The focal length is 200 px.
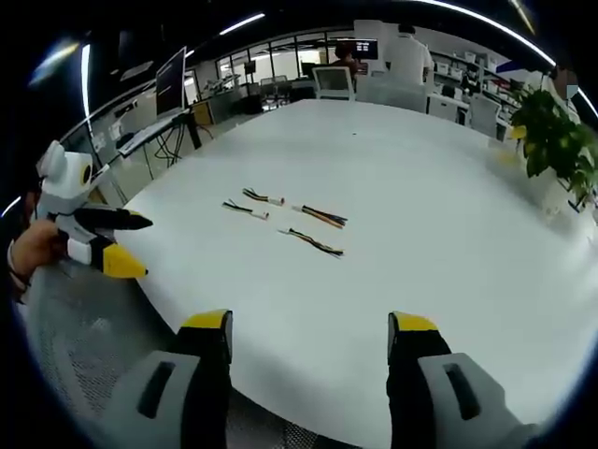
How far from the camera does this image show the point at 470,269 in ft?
0.622

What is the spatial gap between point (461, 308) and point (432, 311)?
0.138 feet

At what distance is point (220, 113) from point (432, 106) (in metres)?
4.614

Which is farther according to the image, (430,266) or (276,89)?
(276,89)

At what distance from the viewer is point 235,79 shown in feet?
13.617

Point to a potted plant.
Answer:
(557, 131)

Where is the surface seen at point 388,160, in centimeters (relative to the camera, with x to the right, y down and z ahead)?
(18.3, -15.2, 39.3)

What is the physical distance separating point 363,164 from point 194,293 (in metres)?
0.379

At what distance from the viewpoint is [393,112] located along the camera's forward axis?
29.76 inches

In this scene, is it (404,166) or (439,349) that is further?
(404,166)

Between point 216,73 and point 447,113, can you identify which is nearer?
point 447,113

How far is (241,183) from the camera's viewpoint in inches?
14.71

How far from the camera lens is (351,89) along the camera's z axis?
180.4 centimetres

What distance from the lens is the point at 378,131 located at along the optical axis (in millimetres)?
541

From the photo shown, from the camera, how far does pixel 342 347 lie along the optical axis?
15.8cm

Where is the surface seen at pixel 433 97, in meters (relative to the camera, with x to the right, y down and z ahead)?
(1.924, -1.984, 2.024)

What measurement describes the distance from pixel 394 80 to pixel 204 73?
6.277 meters

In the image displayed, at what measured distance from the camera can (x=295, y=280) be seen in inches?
8.51
